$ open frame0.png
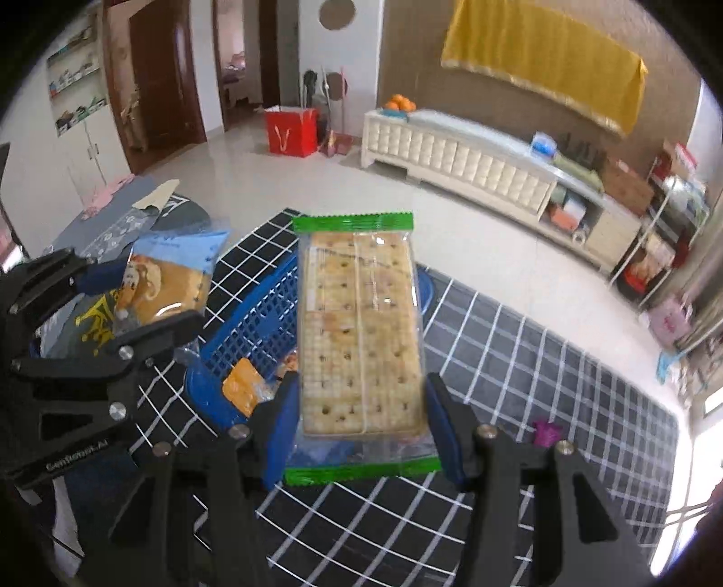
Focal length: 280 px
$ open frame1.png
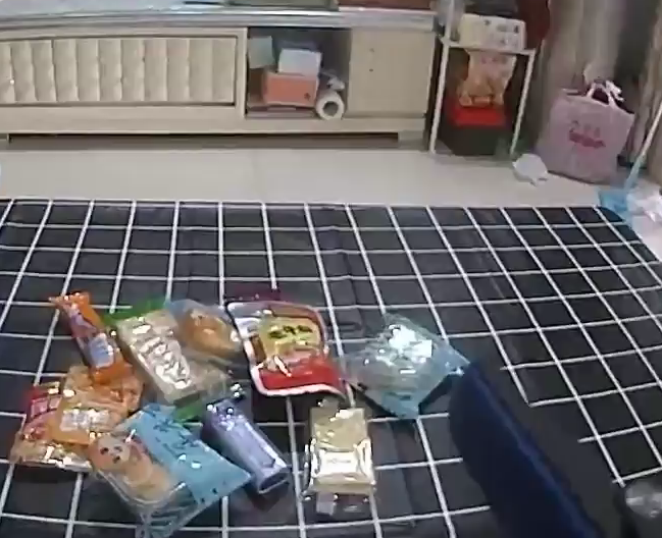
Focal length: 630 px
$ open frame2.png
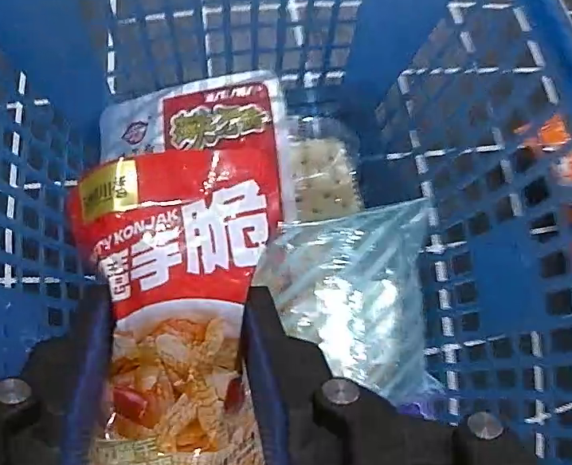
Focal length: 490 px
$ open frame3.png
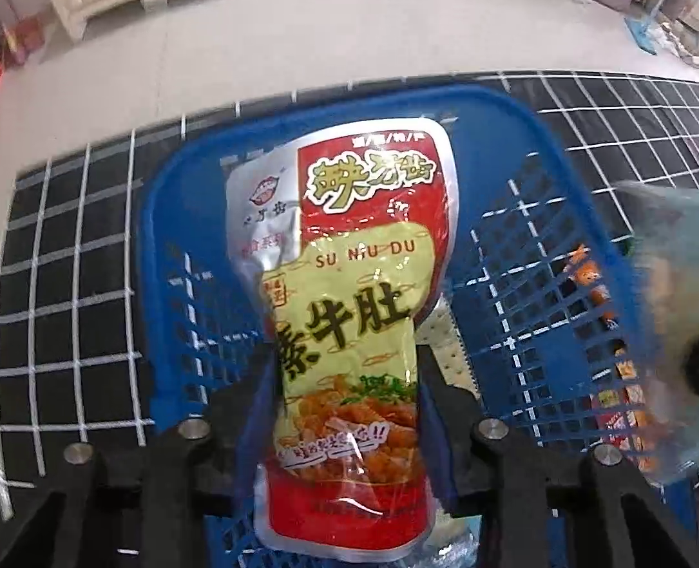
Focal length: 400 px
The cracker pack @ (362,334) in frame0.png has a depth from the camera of 10.7 centimetres.
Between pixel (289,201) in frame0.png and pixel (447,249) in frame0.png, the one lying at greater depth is pixel (289,201) in frame0.png.
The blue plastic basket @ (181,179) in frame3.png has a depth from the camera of 14.1 centimetres.
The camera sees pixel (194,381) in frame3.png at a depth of 12.8 centimetres.
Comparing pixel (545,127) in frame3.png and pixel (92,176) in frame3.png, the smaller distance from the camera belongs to pixel (545,127) in frame3.png.
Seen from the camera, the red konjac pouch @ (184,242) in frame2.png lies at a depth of 11.2 centimetres.
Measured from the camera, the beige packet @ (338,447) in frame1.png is 43.0 centimetres away.
